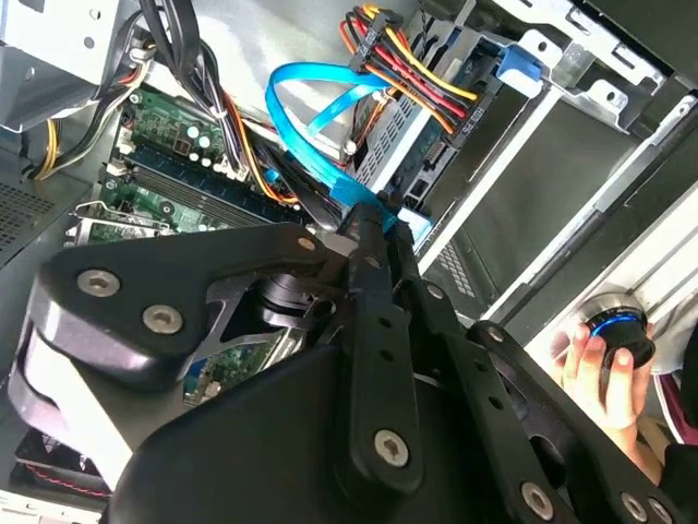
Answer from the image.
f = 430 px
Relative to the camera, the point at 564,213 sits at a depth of 8.9 inches.
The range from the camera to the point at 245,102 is 12.6 inches.
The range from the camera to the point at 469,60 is 7.1 inches.
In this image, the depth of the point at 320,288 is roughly 4.3 inches.
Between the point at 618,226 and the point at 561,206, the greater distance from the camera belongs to the point at 561,206.
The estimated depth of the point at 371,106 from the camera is 10.0 inches.
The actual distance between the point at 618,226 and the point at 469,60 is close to 3.7 inches.
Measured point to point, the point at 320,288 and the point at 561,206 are 6.9 inches apart.
